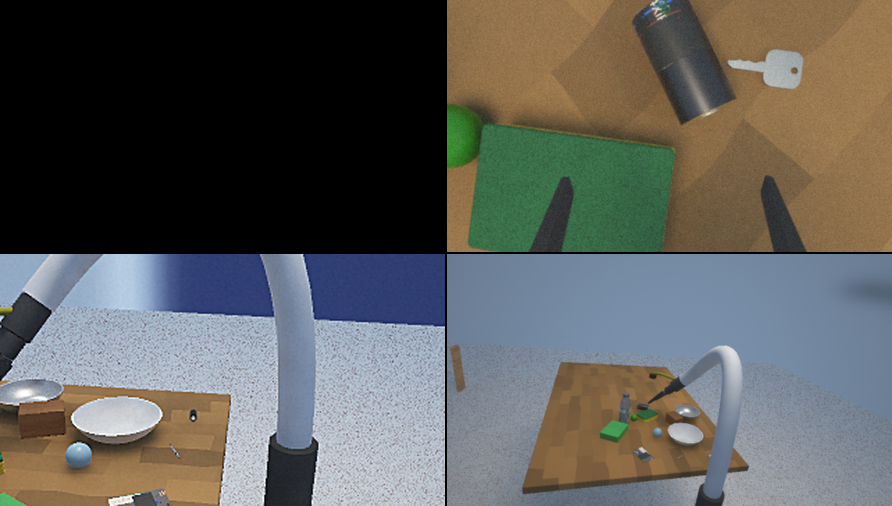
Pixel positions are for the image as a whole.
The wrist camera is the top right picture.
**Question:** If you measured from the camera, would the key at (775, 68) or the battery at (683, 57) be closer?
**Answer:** battery

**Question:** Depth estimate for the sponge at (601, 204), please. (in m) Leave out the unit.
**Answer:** 0.170

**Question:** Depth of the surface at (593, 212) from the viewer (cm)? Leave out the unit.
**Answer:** 17.0

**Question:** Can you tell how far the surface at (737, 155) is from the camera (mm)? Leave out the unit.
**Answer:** 197

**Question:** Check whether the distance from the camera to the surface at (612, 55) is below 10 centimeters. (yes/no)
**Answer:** no

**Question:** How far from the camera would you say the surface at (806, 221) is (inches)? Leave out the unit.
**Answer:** 7.7

